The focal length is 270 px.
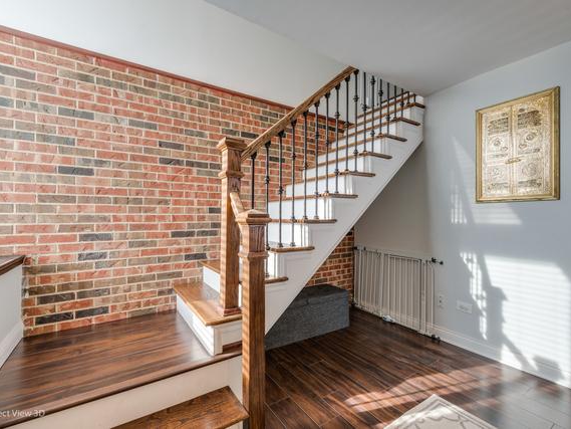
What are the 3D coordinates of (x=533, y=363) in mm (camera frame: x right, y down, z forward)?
(2033, 1218, 2218)

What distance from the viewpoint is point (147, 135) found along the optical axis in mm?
2360

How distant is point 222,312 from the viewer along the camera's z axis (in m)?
1.75

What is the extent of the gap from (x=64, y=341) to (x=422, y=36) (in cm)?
338

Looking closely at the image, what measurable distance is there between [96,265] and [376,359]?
99.7 inches

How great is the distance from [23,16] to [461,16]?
9.94 feet

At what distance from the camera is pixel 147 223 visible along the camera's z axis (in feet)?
7.73

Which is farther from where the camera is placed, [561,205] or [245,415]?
[561,205]

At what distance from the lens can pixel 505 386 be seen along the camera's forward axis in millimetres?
2070

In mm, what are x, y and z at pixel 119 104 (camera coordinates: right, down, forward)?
(-1371, -906, 2255)

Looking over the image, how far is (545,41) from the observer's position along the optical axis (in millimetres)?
2069

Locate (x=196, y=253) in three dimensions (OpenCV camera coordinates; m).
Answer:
(-0.85, 0.37, 2.59)

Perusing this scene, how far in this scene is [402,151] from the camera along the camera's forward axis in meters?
2.86

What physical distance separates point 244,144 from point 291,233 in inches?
31.8

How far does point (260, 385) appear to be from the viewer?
1558 mm

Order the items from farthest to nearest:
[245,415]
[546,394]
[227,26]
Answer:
[227,26] > [546,394] > [245,415]

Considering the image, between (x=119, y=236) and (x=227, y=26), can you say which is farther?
(x=227, y=26)

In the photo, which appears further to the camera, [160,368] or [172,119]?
[172,119]

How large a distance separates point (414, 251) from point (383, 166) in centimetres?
114

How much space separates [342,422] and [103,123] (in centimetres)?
280

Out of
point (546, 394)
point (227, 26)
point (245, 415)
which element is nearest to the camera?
point (245, 415)

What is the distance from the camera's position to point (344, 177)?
2.44m

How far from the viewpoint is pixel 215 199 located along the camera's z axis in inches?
106
